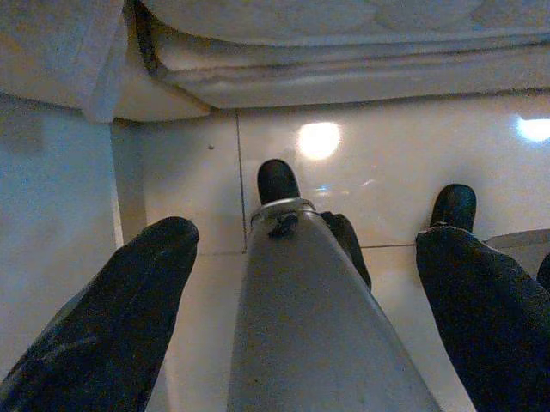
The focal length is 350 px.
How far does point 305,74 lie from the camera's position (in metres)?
0.367

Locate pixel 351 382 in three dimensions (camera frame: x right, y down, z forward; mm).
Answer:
(23, 53, 107)

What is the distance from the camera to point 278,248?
0.206 m

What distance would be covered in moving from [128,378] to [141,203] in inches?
22.50

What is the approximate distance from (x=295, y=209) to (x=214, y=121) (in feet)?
1.213

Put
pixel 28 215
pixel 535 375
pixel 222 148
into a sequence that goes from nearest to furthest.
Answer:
pixel 535 375 → pixel 28 215 → pixel 222 148

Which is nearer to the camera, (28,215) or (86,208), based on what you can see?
(28,215)

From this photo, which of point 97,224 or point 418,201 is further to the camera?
point 418,201

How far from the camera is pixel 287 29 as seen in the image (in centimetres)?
26.4

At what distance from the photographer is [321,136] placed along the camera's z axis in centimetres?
60.0

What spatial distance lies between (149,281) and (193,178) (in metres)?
0.568

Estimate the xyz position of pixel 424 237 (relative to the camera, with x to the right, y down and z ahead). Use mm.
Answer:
(43, 9, 104)

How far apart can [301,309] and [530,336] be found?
8.6 centimetres

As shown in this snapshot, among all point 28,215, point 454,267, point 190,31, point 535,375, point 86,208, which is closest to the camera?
point 535,375

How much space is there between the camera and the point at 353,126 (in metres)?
0.602

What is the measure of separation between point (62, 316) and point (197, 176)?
57.5 cm

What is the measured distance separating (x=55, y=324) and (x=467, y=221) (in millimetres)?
641

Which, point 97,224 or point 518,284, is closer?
point 518,284

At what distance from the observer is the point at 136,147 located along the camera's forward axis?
591mm

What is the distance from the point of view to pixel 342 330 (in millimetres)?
124

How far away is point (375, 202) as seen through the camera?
2.055 feet

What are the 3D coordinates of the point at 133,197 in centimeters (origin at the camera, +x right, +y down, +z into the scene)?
(-23.3, -1.4, 56.8)

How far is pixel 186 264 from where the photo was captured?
93 millimetres
